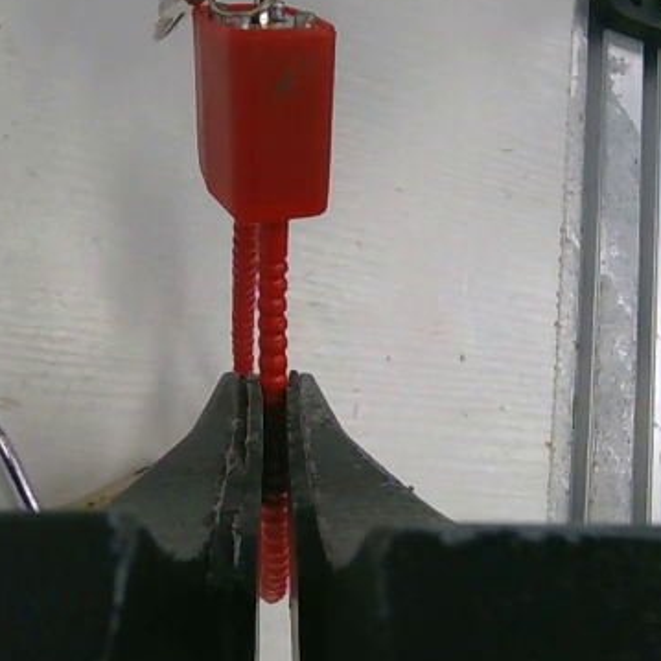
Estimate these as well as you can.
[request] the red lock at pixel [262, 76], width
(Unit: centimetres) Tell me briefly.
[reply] Looks like 2.2 cm.
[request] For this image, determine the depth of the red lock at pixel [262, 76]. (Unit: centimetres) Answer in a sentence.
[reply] It's 10.8 cm away.
